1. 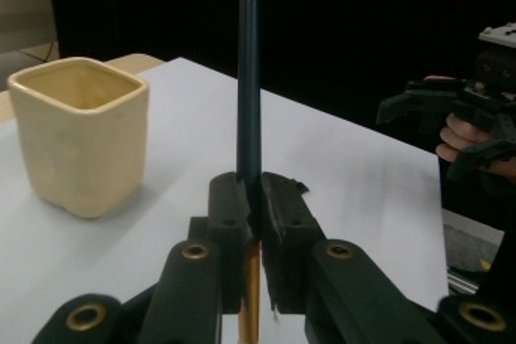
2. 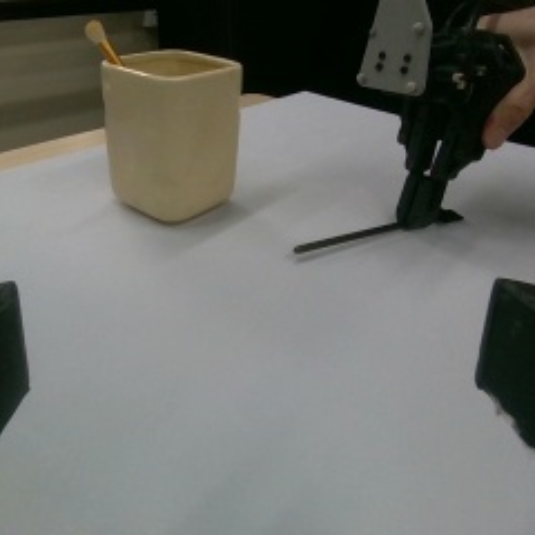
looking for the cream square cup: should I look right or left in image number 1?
left
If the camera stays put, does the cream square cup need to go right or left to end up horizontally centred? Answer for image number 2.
right
